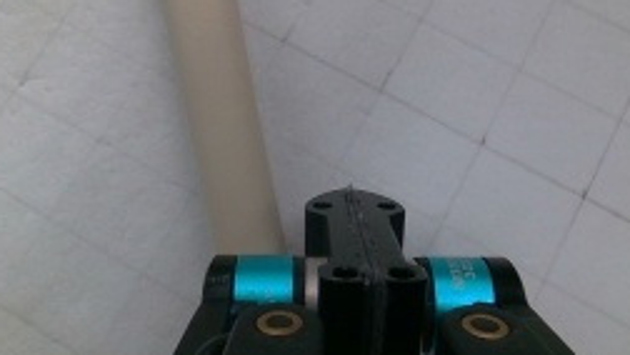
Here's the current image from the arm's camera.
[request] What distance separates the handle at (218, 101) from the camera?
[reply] 4.7 in
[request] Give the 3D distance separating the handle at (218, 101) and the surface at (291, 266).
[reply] 2.0 in
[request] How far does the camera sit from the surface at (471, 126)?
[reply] 4.7 in
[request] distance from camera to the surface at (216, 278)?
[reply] 3.1 in
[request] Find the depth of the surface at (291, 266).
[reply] 3.2 in
